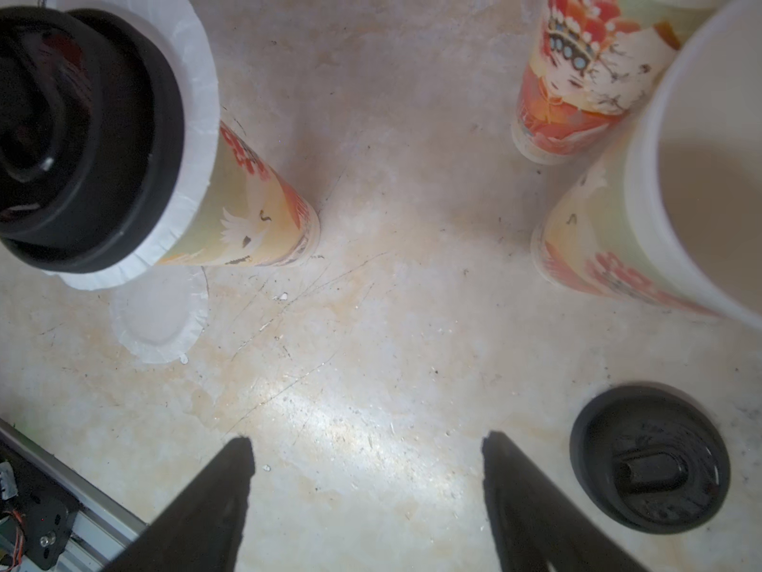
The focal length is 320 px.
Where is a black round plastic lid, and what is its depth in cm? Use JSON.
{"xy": [647, 447], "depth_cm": 20.9}
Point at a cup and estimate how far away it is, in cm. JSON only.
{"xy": [619, 243], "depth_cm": 11.1}
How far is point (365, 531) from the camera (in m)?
0.265
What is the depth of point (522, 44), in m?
0.252
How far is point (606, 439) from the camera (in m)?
0.214
